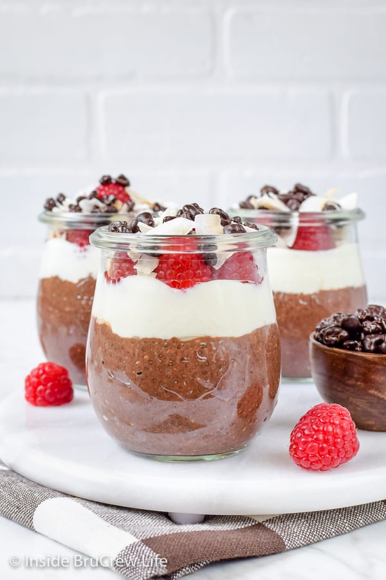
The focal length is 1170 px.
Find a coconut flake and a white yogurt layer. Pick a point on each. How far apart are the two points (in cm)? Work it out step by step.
Coconut flake: at (173, 227), depth ≈ 41.2 cm
White yogurt layer: at (183, 308), depth ≈ 40.7 cm
Gap across the image ≈ 2.8 cm
Depth gap = 41.2 − 40.7 = 0.5 cm
Total distance = √(gap across the image² + depth gap²) = √(2.8² + 0.5²) = 2.8 cm
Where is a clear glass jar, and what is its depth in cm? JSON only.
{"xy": [183, 344], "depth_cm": 40.8}
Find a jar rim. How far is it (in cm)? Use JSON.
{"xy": [180, 241], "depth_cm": 40.5}
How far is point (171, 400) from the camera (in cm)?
41.2
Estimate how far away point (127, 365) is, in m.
0.416
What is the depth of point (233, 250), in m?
0.411
